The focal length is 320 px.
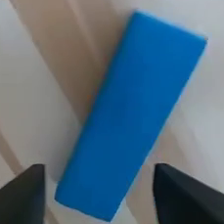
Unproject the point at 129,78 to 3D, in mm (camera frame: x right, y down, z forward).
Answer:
(6, -13, 125)

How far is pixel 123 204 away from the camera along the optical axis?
0.519 ft

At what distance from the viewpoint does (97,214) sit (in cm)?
14.1

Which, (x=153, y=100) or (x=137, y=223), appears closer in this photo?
(x=153, y=100)

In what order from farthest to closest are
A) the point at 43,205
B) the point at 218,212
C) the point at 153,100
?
1. the point at 153,100
2. the point at 43,205
3. the point at 218,212

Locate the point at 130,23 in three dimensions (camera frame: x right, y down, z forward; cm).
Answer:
(0.6, -3.3, 12.2)

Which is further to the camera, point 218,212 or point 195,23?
point 195,23

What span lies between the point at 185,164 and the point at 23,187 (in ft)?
0.292

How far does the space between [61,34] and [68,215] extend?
0.091m

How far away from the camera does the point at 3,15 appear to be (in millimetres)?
128

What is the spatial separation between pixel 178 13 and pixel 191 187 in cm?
7.1

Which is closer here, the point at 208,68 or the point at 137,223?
the point at 208,68

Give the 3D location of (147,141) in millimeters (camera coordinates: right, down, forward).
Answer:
(14, 12, 132)

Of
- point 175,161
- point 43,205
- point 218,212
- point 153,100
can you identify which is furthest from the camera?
point 175,161

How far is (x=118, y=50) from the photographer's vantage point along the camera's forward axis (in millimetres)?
125

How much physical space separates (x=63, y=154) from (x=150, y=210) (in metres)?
0.052

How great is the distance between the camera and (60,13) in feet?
0.420

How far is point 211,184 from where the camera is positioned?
0.153 meters

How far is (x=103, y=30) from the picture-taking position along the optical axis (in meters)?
0.130

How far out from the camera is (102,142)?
132 millimetres

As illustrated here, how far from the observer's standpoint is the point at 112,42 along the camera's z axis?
0.433 feet
